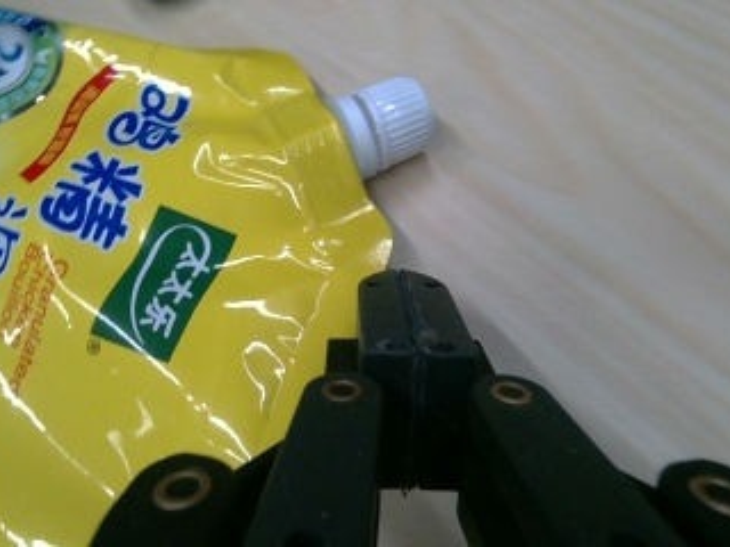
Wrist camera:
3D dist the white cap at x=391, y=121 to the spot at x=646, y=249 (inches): 3
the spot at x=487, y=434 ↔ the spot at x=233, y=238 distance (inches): 2
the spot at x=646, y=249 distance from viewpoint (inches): 5
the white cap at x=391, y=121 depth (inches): 5
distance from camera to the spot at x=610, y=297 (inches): 4
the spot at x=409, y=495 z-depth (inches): 4
